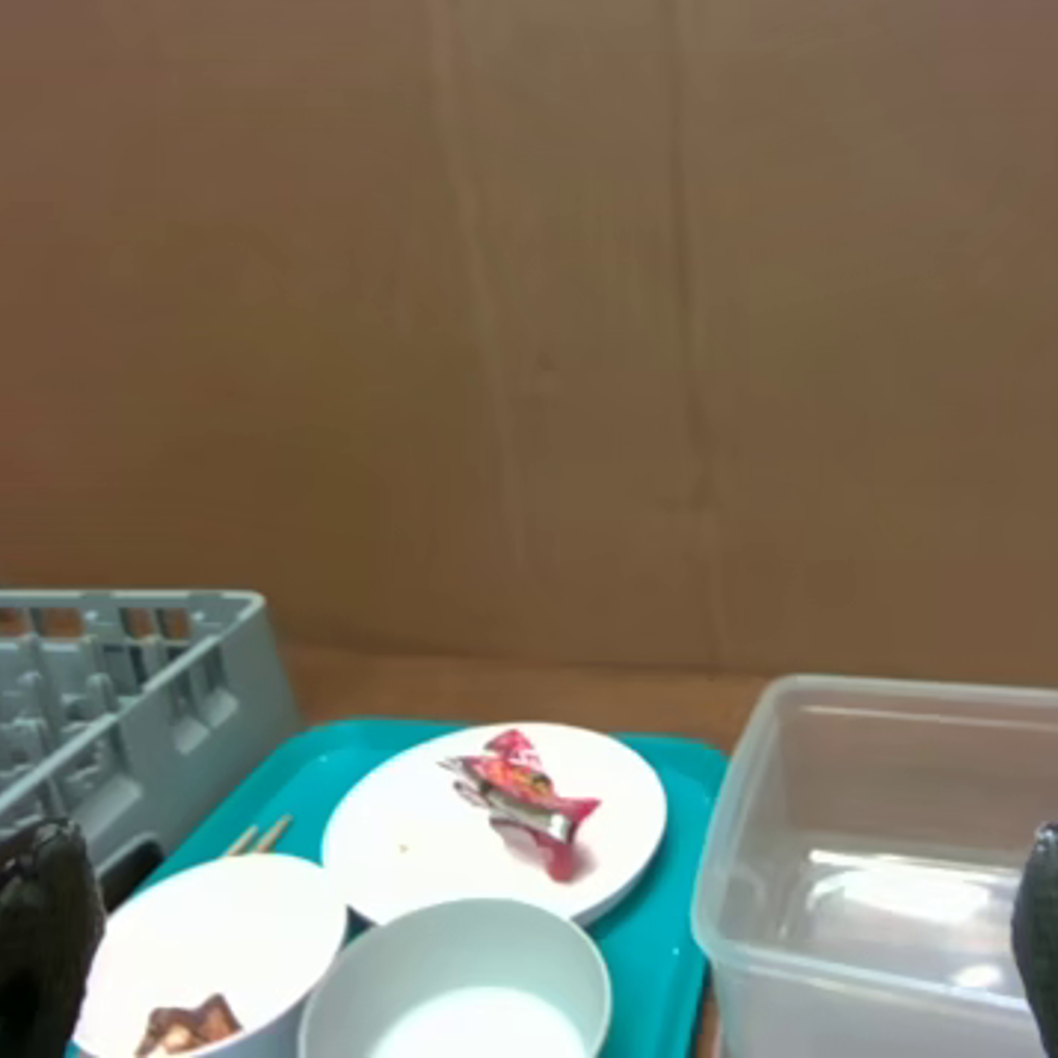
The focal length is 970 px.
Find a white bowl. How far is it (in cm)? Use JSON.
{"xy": [478, 982], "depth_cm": 42.2}
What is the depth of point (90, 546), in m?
0.893
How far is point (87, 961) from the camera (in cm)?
9.6
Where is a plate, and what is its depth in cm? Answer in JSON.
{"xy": [419, 852], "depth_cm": 52.4}
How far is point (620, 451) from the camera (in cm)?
65.8
